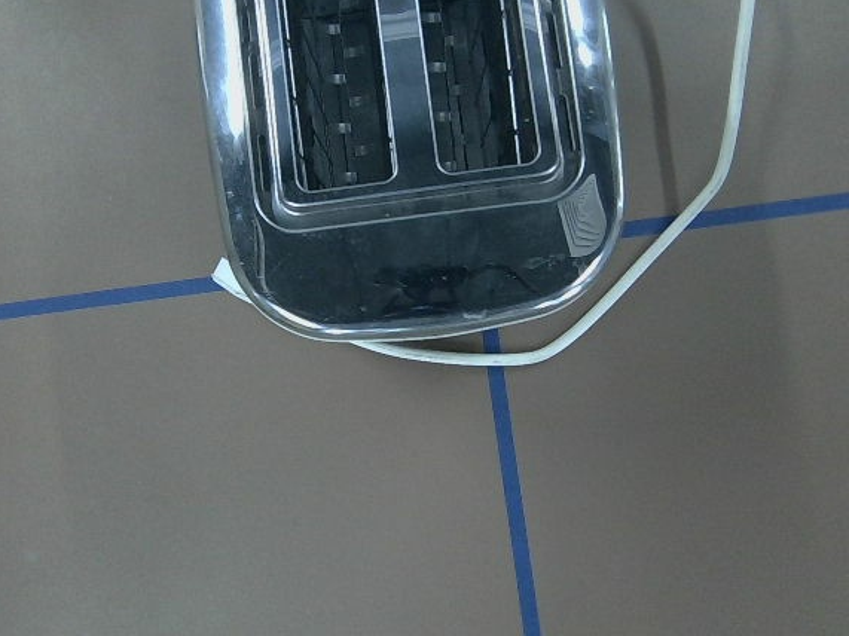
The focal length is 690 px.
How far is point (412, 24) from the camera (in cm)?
25.9
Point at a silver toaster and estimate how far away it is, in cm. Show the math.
Location: (403, 118)
Edge pixels: (210, 137), (616, 110)
Size in pixels = √((616 − 210)² + (137 − 110)²) = 407 px
Actual size ≈ 15.1 cm
Depth = focal length × actual size ÷ size in pixels = 690 × 15.1 ÷ 407 = 25.6 cm
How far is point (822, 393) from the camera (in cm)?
41.3
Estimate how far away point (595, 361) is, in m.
0.424
